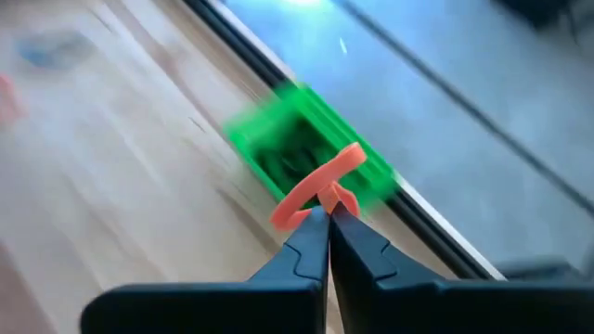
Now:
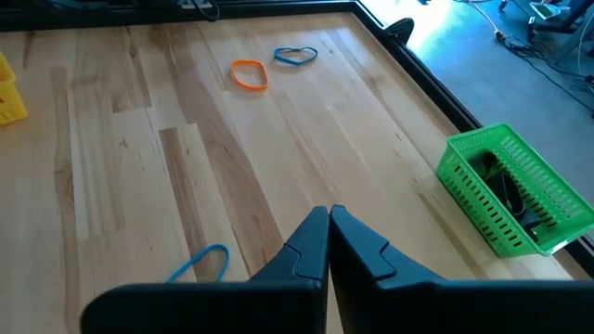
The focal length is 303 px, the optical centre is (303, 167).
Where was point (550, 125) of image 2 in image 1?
[454, 17]
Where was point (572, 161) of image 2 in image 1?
[475, 50]
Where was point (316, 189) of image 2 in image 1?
[91, 229]
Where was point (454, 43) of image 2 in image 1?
out of view
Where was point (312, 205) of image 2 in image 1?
[86, 251]
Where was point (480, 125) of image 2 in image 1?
[292, 84]
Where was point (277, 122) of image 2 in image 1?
[37, 155]
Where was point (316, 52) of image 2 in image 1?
[89, 39]
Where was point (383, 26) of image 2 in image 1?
out of view
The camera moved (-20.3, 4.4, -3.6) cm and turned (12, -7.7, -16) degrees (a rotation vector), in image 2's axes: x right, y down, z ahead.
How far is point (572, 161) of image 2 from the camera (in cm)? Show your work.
Same point in image 1: (475, 50)
Lens distortion: small
Without the rotation = (475, 50) rotated by (-12, 7.7, 16) degrees = (543, 169)
Disparity in x = 543 − 572 = -29 px
Pixels from centre = 543 − 303 = 240 px
Depth = (focal length × move right − pixels from centre × move ahead) ÷ disparity = (303 × (-20.3) − 240 × (-3.6)) ÷ (-29) = (-6150.9 − (-864)) ÷ (-29) = -5286.9 ÷ (-29) = 182.3 cm
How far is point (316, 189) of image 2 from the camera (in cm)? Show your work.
Same point in image 1: (91, 229)
Lens distortion: small
Without the rotation = (91, 229) rotated by (-12, 7.7, 16) degrees = (122, 235)
Disparity in x = 122 − 316 = -194 px
Pixels from centre = 122 − 303 = -181 px
Depth = (focal length × move right − pixels from centre × move ahead) ÷ disparity = (303 × (-20.3) − (-181) × (-3.6)) ÷ (-194) = (-6150.9 − 651.6) ÷ (-194) = -6802.5 ÷ (-194) = 35.1 cm
